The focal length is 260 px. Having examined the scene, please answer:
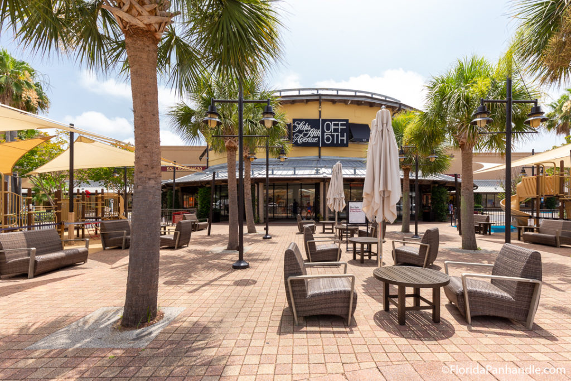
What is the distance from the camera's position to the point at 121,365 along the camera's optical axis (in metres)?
2.45

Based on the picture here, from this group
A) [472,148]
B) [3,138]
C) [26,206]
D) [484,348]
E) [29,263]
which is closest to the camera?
[484,348]

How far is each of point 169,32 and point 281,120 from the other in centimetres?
811

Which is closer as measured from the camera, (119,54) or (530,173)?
(119,54)

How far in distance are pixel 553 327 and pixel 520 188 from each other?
506 inches

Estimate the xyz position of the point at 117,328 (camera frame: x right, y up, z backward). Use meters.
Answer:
(-1.99, -1.64, -3.12)

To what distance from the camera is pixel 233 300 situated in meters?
4.14

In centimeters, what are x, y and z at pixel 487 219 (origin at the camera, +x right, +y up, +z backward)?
(958, -137, -1245)

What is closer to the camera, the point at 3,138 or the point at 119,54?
the point at 119,54

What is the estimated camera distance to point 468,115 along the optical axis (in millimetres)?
7492

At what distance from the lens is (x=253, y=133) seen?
10672 millimetres

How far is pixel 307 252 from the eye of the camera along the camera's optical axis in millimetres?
6027

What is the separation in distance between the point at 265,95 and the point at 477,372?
1009 centimetres

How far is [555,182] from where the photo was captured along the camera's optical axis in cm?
1113

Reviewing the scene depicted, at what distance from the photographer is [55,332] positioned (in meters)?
3.09

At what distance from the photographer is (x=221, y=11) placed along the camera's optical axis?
3711 mm

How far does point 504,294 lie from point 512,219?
14.5 m

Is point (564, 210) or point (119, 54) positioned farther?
point (564, 210)

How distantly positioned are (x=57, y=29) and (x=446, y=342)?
6.20 meters

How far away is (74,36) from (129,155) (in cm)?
839

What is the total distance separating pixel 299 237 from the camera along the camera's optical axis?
11.7m

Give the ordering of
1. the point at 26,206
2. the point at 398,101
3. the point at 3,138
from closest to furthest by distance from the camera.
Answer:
the point at 26,206 → the point at 3,138 → the point at 398,101

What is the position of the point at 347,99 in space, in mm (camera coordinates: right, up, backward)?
(4922, 7196, -20797)
